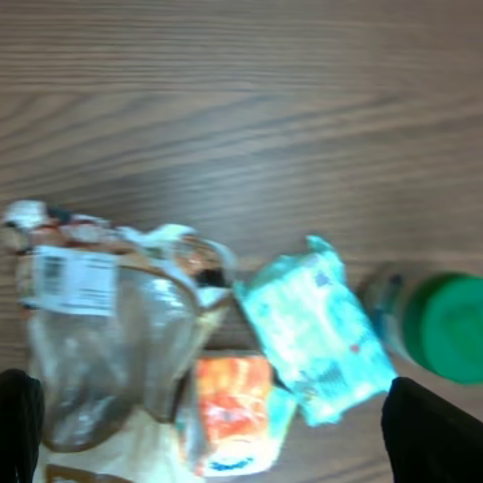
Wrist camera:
1. Looking at the white barcode label, how wide is it, in centimeters? A rough figure will do. Format: JSON
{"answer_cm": 5}
2. What's the depth of the white barcode label in this frame, in centimeters? A rough figure will do. Format: JSON
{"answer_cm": 26}
